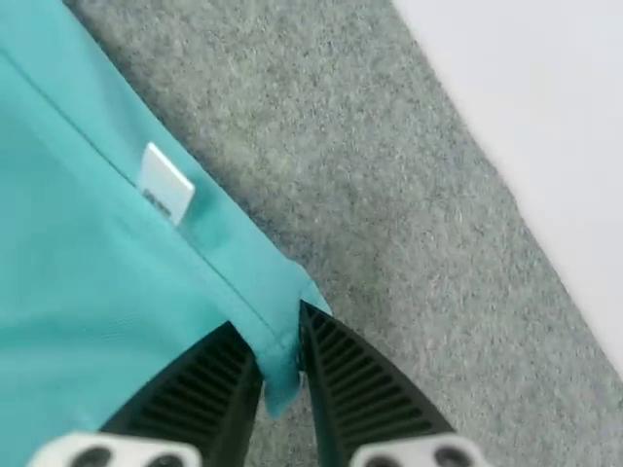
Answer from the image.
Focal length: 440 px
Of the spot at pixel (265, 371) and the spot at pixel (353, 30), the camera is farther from the spot at pixel (353, 30).
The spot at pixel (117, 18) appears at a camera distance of 0.172 m.
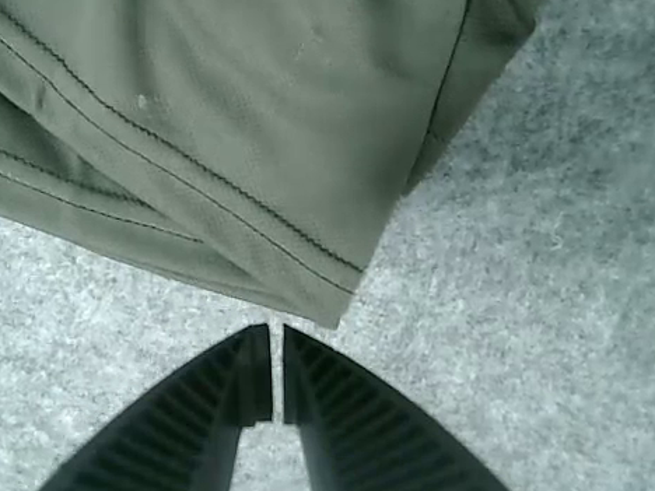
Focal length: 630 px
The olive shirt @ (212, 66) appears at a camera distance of 0.168 m.
